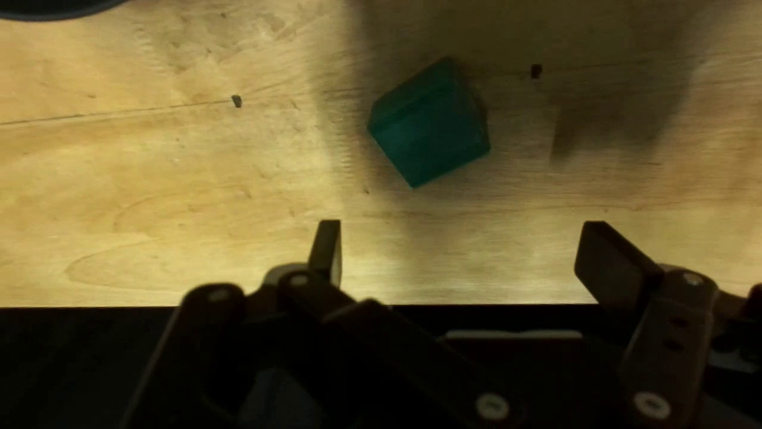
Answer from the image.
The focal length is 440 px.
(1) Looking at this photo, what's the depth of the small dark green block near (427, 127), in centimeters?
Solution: It's roughly 17 centimeters from the lens.
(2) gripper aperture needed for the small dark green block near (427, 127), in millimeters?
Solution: The small dark green block near (427, 127): about 41 millimeters.
